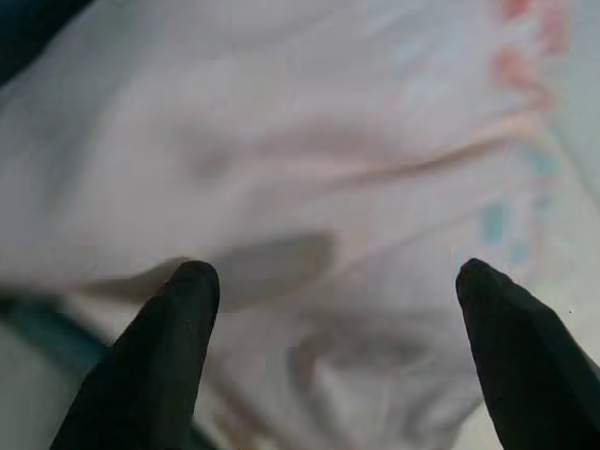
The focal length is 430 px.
* **the surface at (x=149, y=304) vs the surface at (x=86, y=385) farther:** surface at (x=149, y=304)
* **the surface at (x=556, y=350) camera depth (inches):** 2.8
* **lens-to-surface at (x=596, y=399) distance (inches):** 2.5
* **straight-line distance the surface at (x=556, y=350) to the surface at (x=552, y=331) (inches):** 0.2
* **the surface at (x=596, y=399) distance from the surface at (x=517, y=287) (inches):** 1.2
* **the surface at (x=552, y=331) depth value (inches):** 2.9
* **the surface at (x=518, y=335) distance from viewpoint (inches):** 3.1
